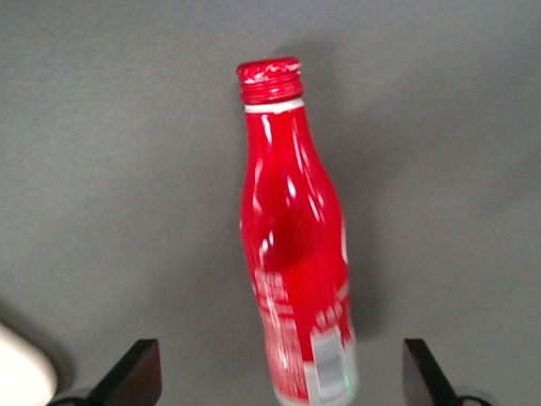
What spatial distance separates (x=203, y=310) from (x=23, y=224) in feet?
0.360

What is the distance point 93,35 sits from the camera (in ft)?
0.658

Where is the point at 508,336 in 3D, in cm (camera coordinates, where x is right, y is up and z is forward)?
(15.1, -8.5, 24.9)

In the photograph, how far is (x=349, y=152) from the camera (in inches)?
8.41

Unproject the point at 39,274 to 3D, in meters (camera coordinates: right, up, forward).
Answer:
(-0.133, -0.042, 0.247)

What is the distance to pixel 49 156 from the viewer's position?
0.222 meters

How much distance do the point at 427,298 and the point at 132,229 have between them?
0.579 ft

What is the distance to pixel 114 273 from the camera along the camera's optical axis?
244 mm

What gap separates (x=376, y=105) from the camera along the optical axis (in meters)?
0.205

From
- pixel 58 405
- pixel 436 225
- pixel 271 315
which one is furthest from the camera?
pixel 436 225

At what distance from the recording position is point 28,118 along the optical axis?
21.6cm

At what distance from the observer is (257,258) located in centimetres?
19.1

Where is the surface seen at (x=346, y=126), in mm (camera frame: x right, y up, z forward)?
(39, 39, 209)

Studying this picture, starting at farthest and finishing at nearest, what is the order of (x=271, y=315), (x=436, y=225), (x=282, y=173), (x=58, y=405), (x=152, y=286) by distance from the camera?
1. (x=152, y=286)
2. (x=436, y=225)
3. (x=271, y=315)
4. (x=282, y=173)
5. (x=58, y=405)

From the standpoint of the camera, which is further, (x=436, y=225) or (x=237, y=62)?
(x=436, y=225)

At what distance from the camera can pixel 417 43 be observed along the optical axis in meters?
0.193

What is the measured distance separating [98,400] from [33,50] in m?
0.170

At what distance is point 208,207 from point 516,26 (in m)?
0.179

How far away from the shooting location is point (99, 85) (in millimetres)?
208

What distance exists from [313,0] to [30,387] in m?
0.285

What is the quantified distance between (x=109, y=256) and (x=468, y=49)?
0.220 m

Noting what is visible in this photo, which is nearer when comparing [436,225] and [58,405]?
[58,405]
